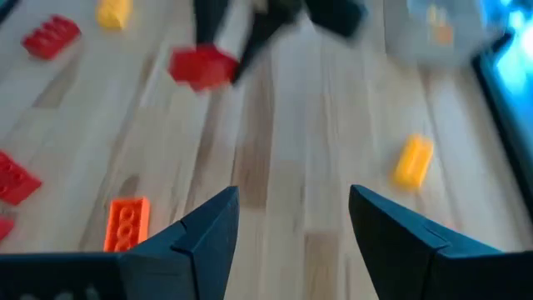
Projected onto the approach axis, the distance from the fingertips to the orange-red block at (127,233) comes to 12 cm.
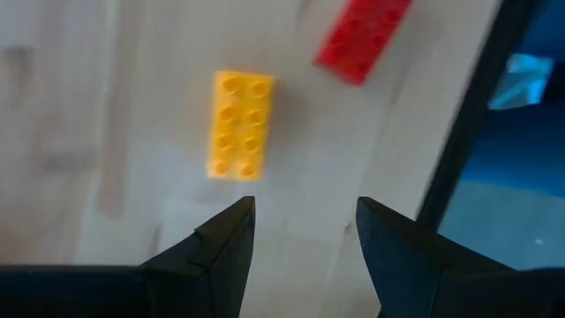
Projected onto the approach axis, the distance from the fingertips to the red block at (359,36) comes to 8 cm.
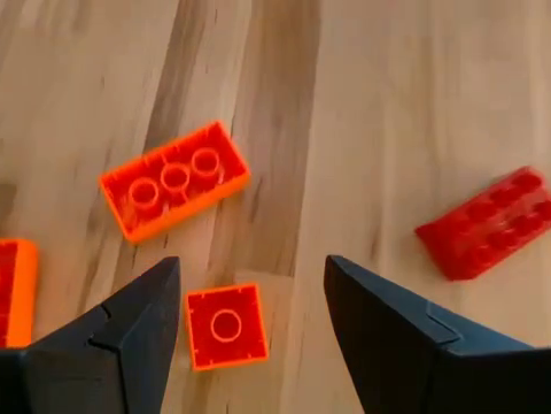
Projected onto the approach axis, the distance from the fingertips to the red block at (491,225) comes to 7 cm.
